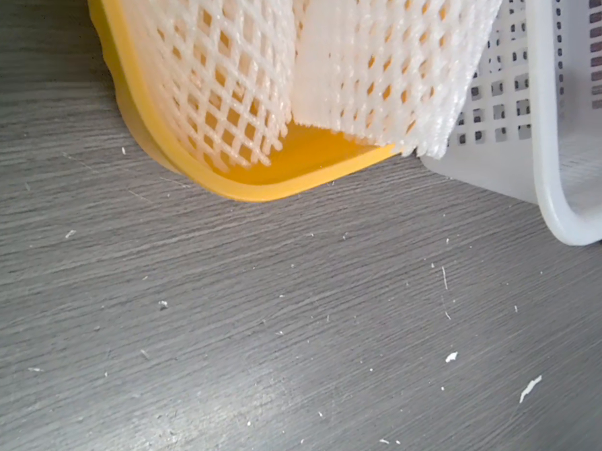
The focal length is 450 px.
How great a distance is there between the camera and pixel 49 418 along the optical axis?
0.183 meters

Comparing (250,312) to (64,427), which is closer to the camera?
(64,427)

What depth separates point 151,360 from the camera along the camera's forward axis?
209 millimetres

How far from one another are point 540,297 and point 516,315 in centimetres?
3.5

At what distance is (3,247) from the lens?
17.2 centimetres

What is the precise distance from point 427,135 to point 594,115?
0.300 meters

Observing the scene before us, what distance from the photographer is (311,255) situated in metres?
0.265

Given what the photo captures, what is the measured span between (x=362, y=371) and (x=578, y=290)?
263 millimetres

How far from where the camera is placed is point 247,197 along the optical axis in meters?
0.166

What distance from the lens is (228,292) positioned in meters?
0.234

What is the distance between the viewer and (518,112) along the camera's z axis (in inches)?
8.65

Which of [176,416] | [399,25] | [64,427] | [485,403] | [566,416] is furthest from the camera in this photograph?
[566,416]

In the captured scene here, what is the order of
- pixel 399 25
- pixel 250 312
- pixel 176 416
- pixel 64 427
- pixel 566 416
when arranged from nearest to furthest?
pixel 399 25 < pixel 64 427 < pixel 176 416 < pixel 250 312 < pixel 566 416

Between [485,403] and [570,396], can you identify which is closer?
[485,403]

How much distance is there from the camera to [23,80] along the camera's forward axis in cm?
17.6

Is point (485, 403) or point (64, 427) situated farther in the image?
point (485, 403)

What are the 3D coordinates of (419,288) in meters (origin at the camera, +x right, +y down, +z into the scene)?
(0.079, 0.041, 0.319)

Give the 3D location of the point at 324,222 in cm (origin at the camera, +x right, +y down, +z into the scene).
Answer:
(1.2, -0.1, 26.9)

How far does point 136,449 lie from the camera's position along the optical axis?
207mm

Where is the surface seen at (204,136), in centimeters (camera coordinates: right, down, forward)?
(-3.6, -3.0, 16.3)

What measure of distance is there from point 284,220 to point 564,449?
37.6 centimetres

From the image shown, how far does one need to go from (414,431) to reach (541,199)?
7.32 inches

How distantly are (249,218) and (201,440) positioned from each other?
112mm
